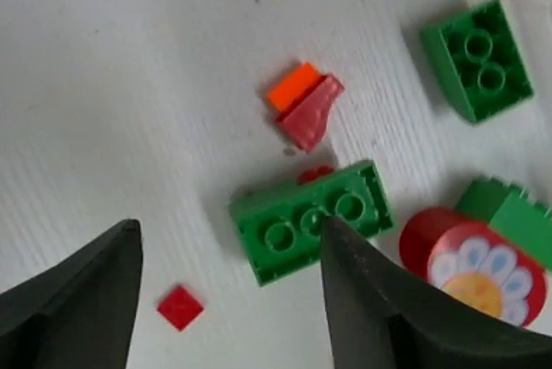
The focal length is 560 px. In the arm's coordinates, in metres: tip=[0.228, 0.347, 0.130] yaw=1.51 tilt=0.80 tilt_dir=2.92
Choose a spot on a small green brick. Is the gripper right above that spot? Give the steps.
Small green brick: at (492, 202)
Going straight down, the gripper lands at: (205, 180)
Gap right in the image ≈ 0.126 m
Gap up in the image ≈ -0.011 m
Image right, in the arm's axes = (cos(yaw), sin(yaw)) = (cos(1.51), sin(1.51)) = (0.061, 0.998)
Image up, in the arm's axes = (-sin(yaw), cos(yaw)) = (-0.998, 0.061)
Move = gap right * image right + gap up * image up = 0.126 * (0.061, 0.998) + (-0.011) * (-0.998, 0.061) = (0.019, 0.125) m
New position = tip + move = (0.228, 0.347) + (0.019, 0.125) = (0.247, 0.472) m
Distance to move = sqrt(0.019^2 + 0.125^2) = 0.126 m
Lined up (within 0.02 m)? 0.126 >= 0.02, so no
